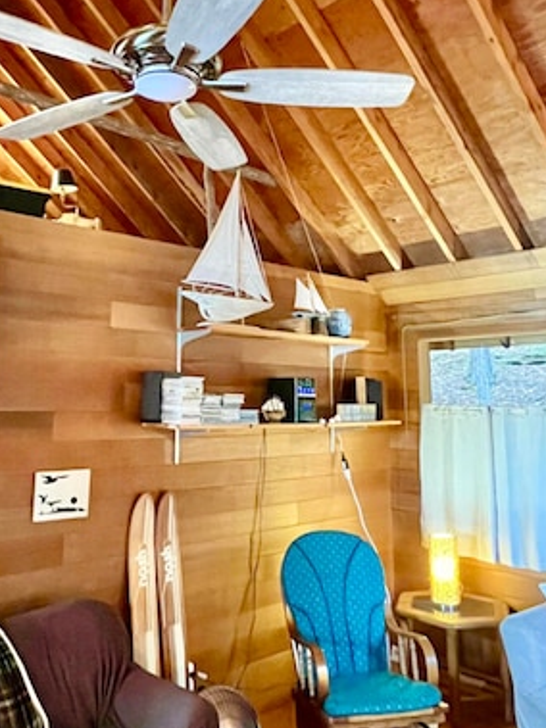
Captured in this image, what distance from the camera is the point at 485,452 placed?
4.75 meters

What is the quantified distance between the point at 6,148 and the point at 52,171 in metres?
0.50

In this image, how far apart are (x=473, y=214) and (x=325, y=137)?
1.06m

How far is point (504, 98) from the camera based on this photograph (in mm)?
3523

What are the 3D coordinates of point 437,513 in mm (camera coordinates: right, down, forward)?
(1120, 993, 4988)

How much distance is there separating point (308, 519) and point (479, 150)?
8.38 ft

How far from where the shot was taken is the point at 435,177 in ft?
13.6

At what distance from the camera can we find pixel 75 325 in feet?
11.0

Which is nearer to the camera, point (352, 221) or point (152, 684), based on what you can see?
point (152, 684)

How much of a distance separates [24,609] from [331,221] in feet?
10.2

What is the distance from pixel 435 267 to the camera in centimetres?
475

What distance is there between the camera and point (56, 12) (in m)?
3.97

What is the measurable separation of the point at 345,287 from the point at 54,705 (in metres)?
3.25

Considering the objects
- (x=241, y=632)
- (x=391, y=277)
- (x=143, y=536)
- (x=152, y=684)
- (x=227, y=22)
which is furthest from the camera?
(x=391, y=277)

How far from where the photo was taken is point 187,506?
3.91 meters

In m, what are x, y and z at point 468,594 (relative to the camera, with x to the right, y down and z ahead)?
(1.30, 1.51, 4.95)

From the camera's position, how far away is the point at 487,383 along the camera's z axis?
192 inches

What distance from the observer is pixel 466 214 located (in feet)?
14.3

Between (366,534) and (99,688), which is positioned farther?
(366,534)

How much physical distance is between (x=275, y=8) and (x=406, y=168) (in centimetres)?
121

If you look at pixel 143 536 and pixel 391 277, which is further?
pixel 391 277

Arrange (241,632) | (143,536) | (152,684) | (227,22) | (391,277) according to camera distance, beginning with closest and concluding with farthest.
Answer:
1. (227,22)
2. (152,684)
3. (143,536)
4. (241,632)
5. (391,277)

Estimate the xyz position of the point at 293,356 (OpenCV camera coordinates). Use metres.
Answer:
(0.12, -0.09, 4.65)
